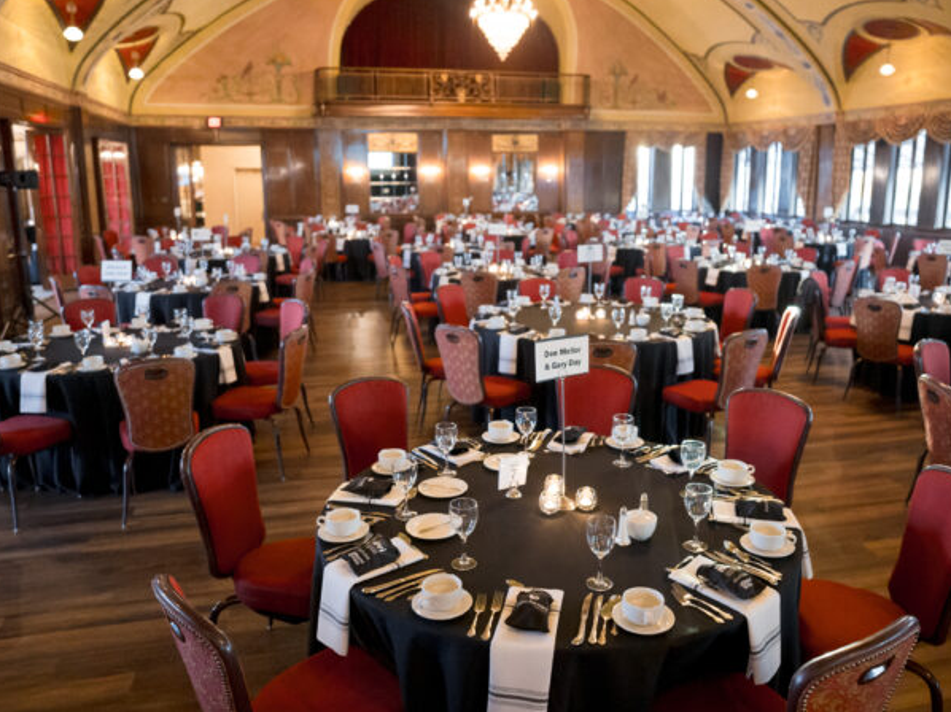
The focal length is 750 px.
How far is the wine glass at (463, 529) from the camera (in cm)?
250.4
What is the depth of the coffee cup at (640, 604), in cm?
217.0
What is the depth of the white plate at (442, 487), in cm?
303.5
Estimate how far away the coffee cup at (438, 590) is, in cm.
224.6
